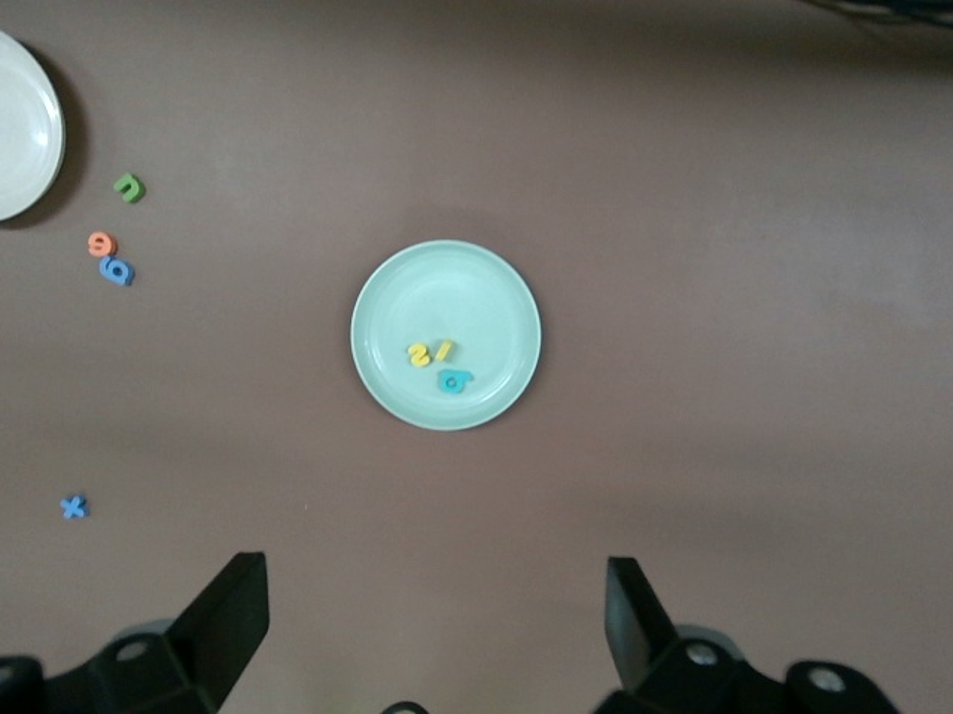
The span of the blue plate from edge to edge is 19.9 cm.
